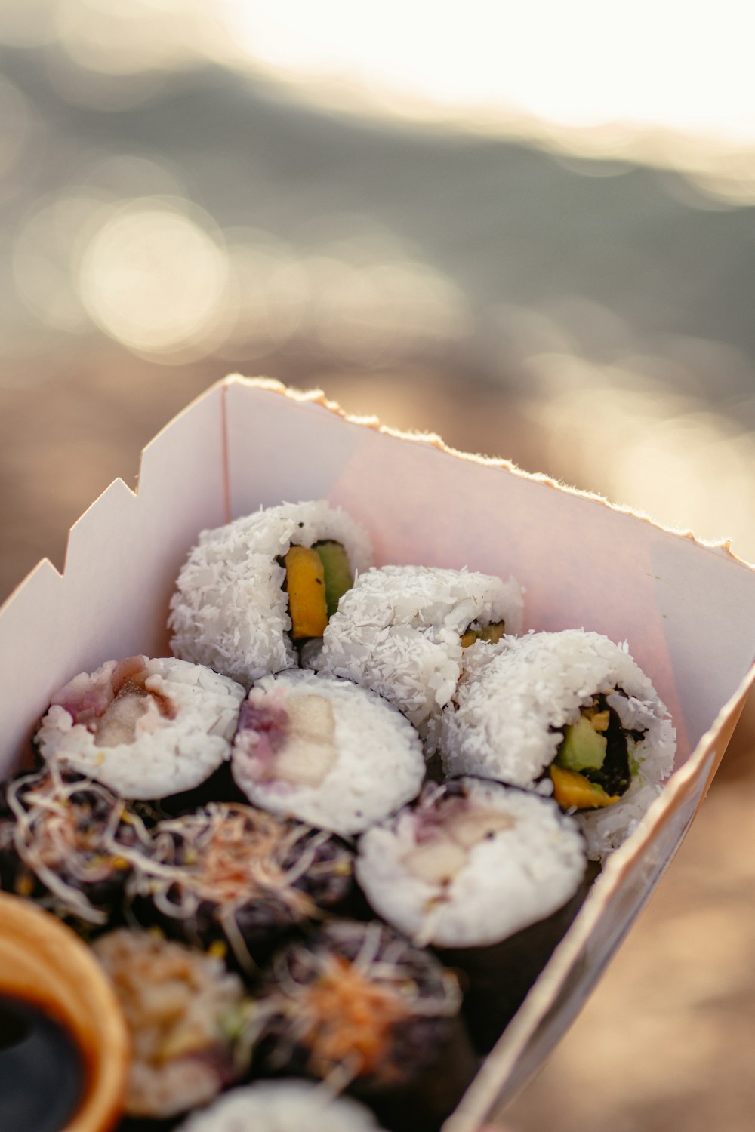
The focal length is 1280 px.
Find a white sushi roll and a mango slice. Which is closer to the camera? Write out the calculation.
White sushi roll: pixel (562, 727), depth: about 22.6 cm
Mango slice: pixel (306, 592), depth: about 25.4 cm
Comparison: 22.6 < 25.4
Answer: white sushi roll
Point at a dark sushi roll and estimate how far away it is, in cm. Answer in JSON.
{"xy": [479, 887], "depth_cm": 19.6}
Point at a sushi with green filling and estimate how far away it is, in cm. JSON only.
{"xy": [264, 588], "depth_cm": 25.0}
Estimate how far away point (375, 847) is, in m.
0.20
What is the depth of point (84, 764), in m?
0.21
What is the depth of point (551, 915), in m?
0.20
